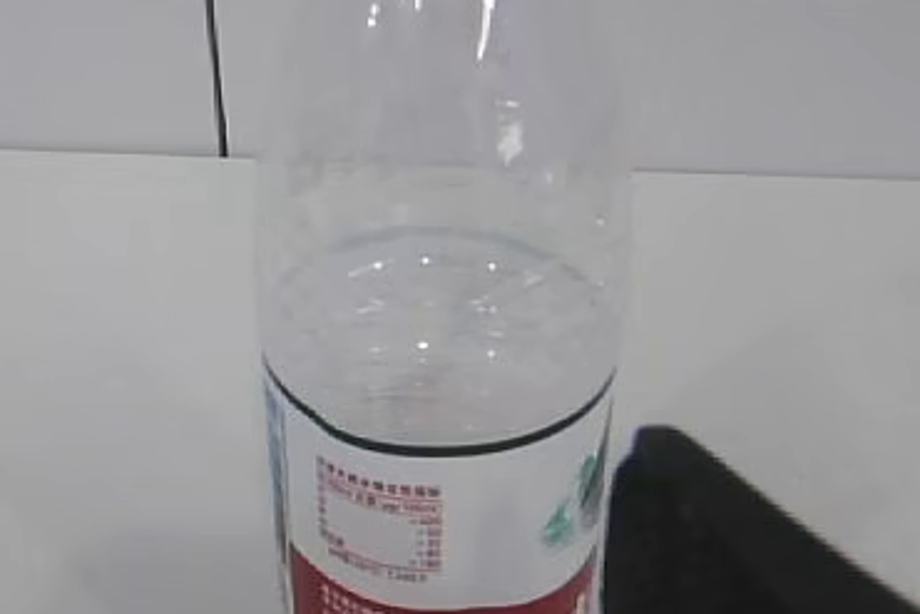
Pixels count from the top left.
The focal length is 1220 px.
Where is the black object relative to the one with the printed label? The black object is to the right of the bottle.
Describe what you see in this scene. A clear plastic bottle with a white and red label stands in front of a plain white surface. A black object sticks into view at the lower right, and a pale panel with a thin dark vertical line is behind the bottle.
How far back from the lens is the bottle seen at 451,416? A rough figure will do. roughly 19 cm
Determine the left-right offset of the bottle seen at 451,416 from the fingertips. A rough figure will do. 3 cm to the right
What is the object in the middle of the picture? A clear plastic bottle
